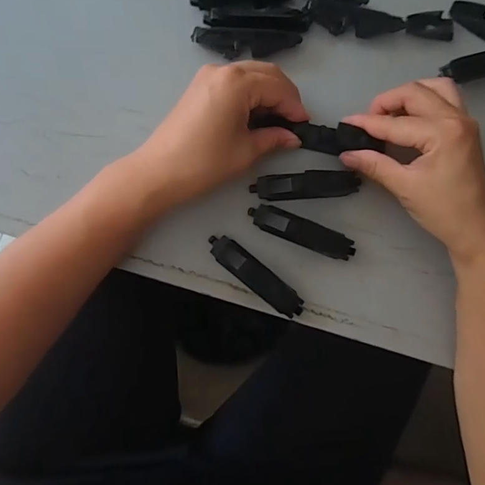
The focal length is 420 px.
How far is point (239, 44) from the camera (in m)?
0.313
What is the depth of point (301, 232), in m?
0.299
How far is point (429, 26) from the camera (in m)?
0.336
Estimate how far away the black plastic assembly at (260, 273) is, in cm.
30.2
